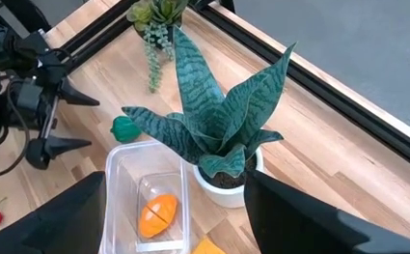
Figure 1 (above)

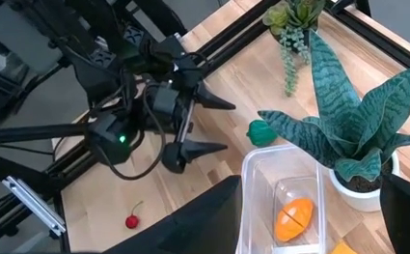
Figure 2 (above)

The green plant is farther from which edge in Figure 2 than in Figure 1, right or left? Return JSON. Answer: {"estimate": "left"}
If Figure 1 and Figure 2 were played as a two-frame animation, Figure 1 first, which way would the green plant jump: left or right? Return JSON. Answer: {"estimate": "right"}
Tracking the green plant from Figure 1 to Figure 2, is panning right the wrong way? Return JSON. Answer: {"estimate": "no"}
